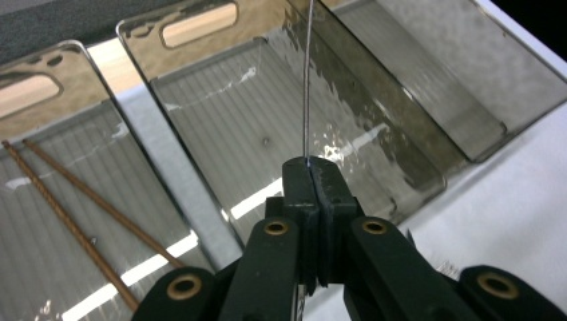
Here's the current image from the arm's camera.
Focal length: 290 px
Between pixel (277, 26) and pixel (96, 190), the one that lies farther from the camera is pixel (277, 26).
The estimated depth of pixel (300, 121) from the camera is 312 millimeters.
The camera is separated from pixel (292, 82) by 331 millimeters.
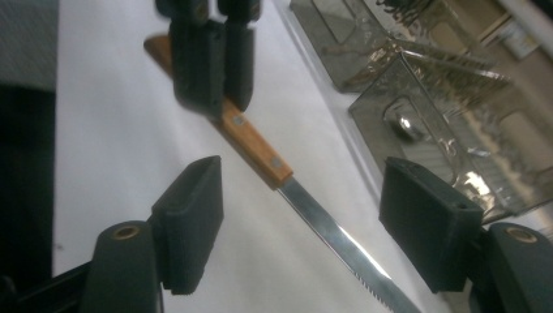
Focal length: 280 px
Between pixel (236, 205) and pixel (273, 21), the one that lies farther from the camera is pixel (273, 21).
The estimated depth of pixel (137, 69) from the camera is 202 millimeters.
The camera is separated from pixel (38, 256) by 130 millimeters.
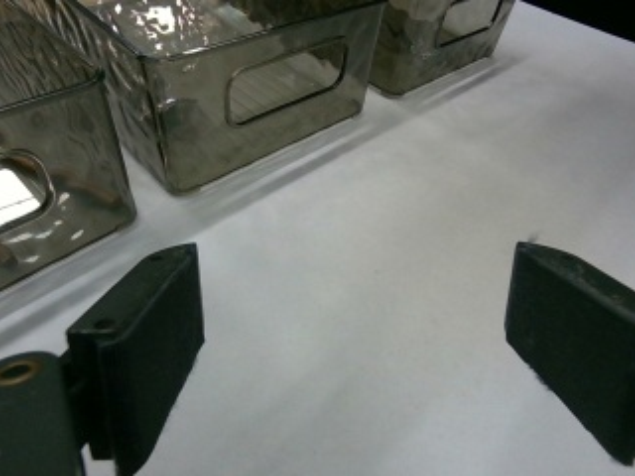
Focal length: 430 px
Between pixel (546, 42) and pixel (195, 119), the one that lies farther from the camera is pixel (546, 42).
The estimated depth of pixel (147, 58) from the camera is 174 millimeters.
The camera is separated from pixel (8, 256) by 172 millimeters.
